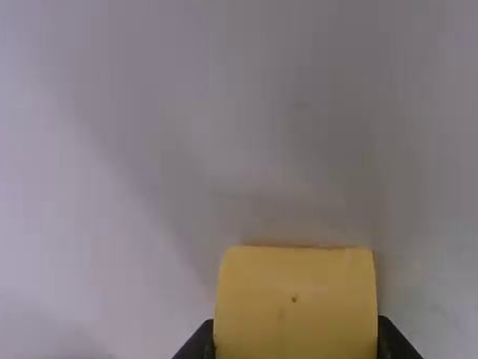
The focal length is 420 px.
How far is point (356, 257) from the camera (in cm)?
8.7
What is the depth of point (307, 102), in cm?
7.7
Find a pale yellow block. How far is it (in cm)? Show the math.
Location: (297, 317)
Edge pixels: (215, 342), (375, 342)
Size in the image = 375 - 215 = 160 px
Real size ≈ 3.1 cm
Depth = focal length × real size / size in the image = 420 × 3.1 / 160 = 8.1 cm
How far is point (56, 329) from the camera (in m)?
0.12
